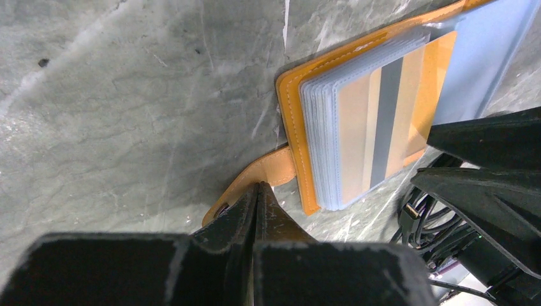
Question: Tell me if the surface at x=66, y=177 is farther away than the surface at x=275, y=143. Write 1 for yes and 0 for no.
Answer: 0

Question: How distant is the surface at x=66, y=177 from the surface at x=508, y=213 (centimeters)?
Answer: As the crow flies, the surface at x=508, y=213 to the surface at x=66, y=177 is 20.6 cm.

Question: Camera-to-surface at x=508, y=100 range (centimeters)?
Answer: Looking through the camera, the surface at x=508, y=100 is about 23.1 cm away.

Question: In this picture, how far from the camera is the surface at x=417, y=42 (centimeters)?
Answer: The estimated depth of the surface at x=417, y=42 from the camera is 12.2 cm.

Question: The surface at x=508, y=213 and the surface at x=420, y=46: which is further from the camera?
Answer: Of the surface at x=508, y=213 and the surface at x=420, y=46, the more remote from the camera is the surface at x=508, y=213.

Question: Tell me the distance between the camera and the surface at x=262, y=261. Report lengths in centimeters.
Answer: The surface at x=262, y=261 appears at a camera distance of 3.3 cm.

